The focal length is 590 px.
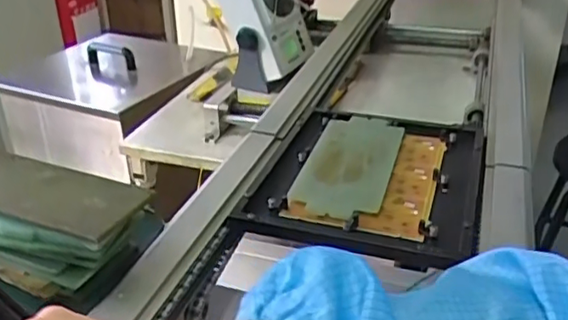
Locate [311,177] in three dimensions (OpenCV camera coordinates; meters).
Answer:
(0.029, 0.018, 0.628)

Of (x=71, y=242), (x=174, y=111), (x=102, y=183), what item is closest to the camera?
(x=71, y=242)

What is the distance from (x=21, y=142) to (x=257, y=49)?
64.4cm

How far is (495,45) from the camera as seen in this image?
0.940 metres

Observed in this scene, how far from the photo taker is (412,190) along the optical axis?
64.4cm

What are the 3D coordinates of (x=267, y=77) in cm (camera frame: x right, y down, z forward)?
(-3.1, -15.6, 111.7)

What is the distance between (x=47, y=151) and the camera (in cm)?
133.2

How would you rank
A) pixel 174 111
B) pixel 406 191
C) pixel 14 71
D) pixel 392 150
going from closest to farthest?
1. pixel 406 191
2. pixel 392 150
3. pixel 174 111
4. pixel 14 71

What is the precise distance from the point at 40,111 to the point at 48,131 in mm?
47

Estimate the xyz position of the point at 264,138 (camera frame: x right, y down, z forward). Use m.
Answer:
(-0.024, -0.027, 0.750)

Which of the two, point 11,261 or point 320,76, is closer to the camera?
point 11,261

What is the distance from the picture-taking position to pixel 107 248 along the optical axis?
465mm

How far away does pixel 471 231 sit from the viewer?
56.4 cm

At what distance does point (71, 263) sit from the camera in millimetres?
477

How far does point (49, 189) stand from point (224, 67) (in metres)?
0.745

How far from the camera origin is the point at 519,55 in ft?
3.602

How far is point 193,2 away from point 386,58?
0.482 metres

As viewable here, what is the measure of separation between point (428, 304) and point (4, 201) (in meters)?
0.358

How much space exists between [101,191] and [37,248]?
6.7 cm

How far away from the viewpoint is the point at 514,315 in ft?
1.014

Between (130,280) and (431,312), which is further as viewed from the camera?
(130,280)

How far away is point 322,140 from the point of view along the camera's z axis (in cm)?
72.9

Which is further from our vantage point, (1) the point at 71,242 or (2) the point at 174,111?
(2) the point at 174,111
